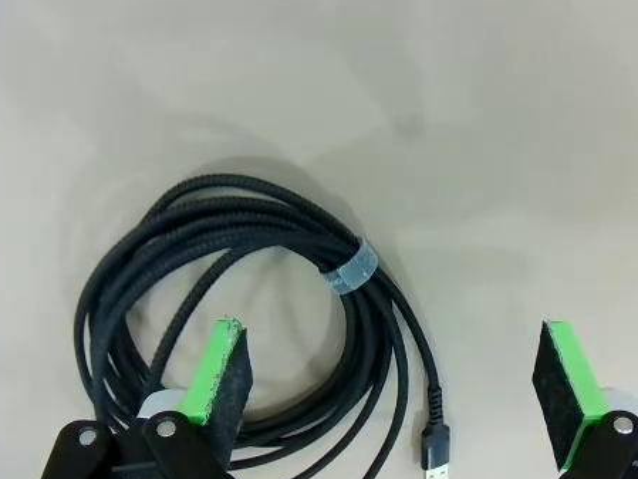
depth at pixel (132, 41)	163 mm
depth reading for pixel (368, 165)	186 mm
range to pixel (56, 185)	178 mm
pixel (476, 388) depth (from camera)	226 mm
